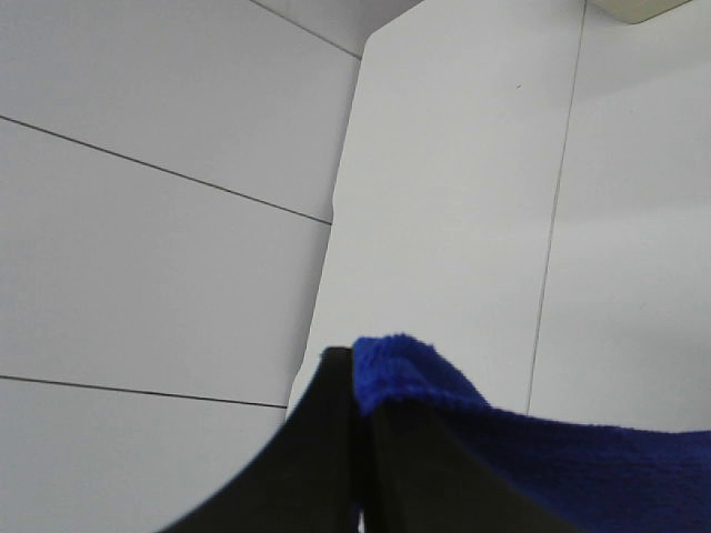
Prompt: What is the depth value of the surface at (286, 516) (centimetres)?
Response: 6.1 cm.

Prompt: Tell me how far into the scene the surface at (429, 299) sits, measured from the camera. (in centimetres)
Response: 86.3 cm.

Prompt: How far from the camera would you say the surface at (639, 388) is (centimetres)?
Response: 56.1 cm.

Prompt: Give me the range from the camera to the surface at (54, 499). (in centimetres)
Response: 92.8 cm.

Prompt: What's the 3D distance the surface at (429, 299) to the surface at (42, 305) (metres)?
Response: 0.652 m.

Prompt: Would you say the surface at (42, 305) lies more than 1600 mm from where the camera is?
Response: No.

